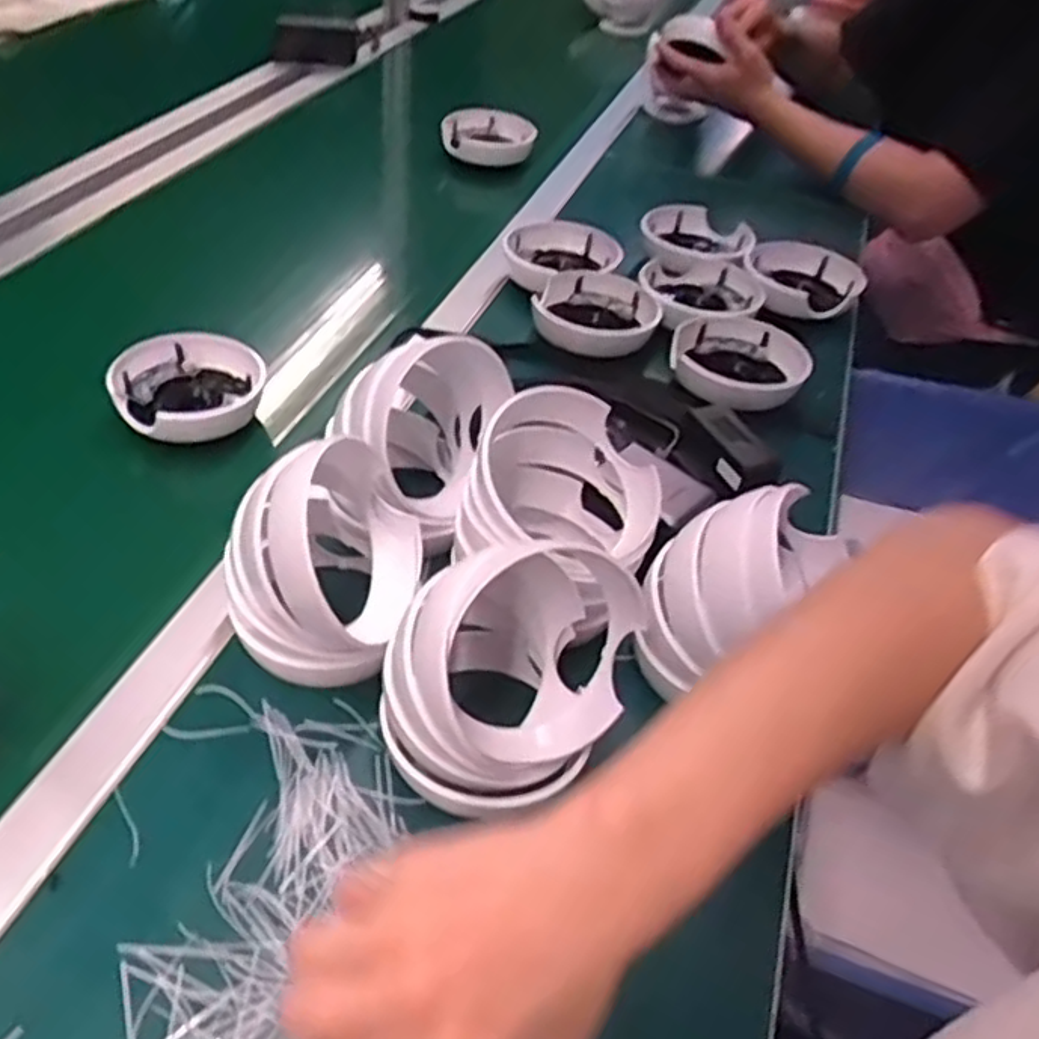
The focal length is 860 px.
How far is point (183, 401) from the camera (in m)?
0.651
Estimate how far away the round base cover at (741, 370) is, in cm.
74.9
